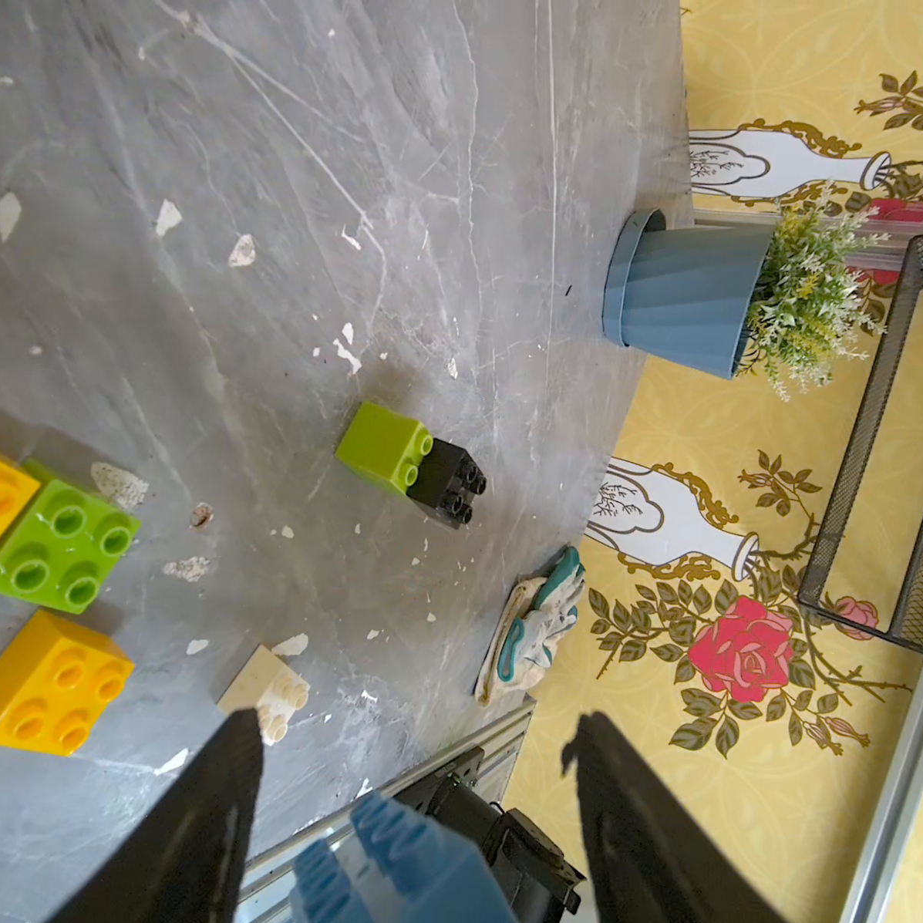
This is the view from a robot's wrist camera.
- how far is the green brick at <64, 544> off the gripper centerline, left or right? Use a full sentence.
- Measured left/right from the fingertips, the green brick at <64, 544> sits 0.10 m left.
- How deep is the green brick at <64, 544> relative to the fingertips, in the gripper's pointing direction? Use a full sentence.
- For the fingertips to be even with the green brick at <64, 544>, the arm must advance 0.06 m.
